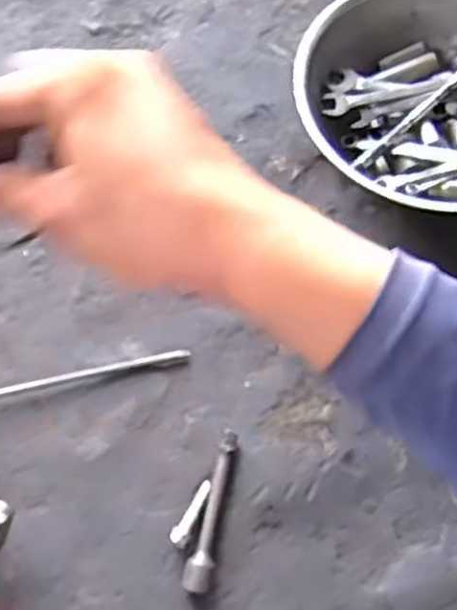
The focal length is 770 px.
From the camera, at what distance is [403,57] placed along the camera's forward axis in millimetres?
765

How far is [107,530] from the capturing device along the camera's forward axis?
63.6cm

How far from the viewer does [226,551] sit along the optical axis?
63.1 cm

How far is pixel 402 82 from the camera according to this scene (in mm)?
751

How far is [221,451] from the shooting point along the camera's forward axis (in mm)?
651

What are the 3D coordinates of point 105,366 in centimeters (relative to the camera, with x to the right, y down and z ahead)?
(-11.0, 5.4, 69.1)

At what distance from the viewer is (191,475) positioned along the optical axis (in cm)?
65.3

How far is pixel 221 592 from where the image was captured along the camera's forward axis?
0.621 meters

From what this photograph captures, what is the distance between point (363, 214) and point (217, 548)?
0.344 meters

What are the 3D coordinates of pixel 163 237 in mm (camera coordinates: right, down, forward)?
(-23, -23, 266)

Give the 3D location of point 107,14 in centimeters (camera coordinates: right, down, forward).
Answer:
(-13.0, -31.4, 82.1)

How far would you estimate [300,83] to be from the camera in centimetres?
69.8

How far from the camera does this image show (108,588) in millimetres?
621
